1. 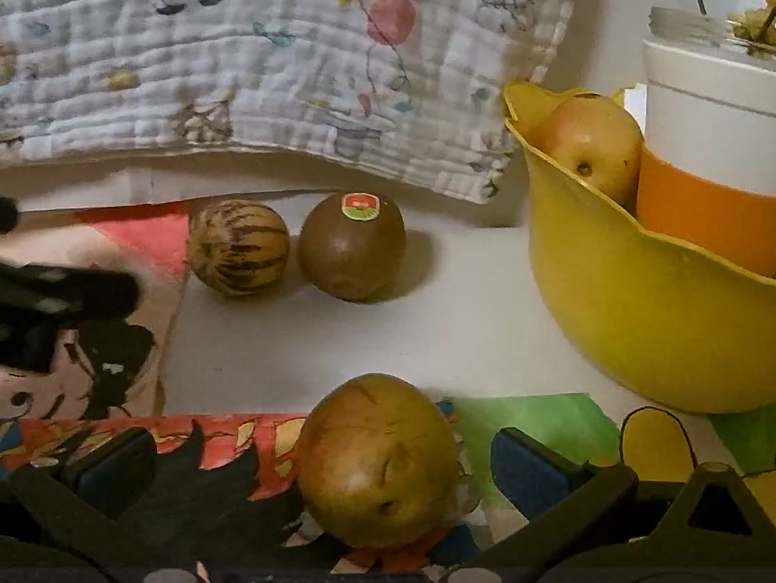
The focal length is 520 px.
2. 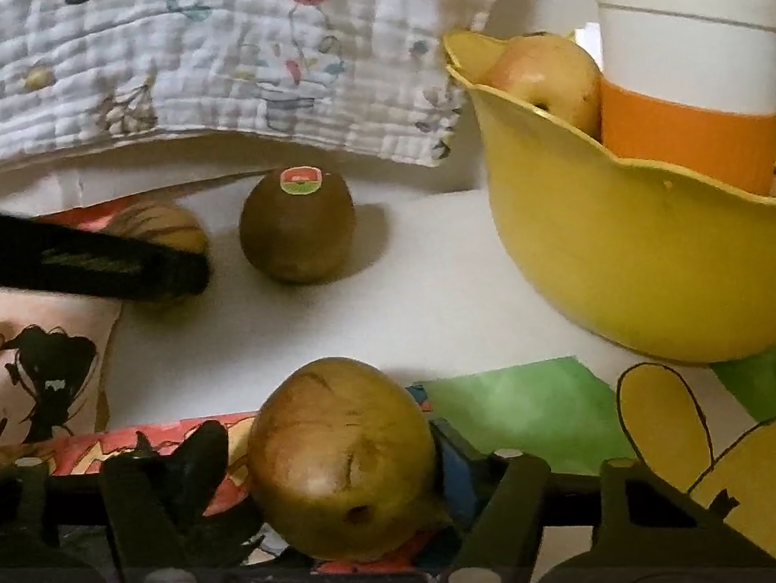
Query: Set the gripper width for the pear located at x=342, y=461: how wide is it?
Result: 1.7in
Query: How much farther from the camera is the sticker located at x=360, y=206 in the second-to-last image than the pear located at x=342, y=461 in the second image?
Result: 5.8in
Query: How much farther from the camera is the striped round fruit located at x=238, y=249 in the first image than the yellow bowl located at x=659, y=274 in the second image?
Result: 4.0in
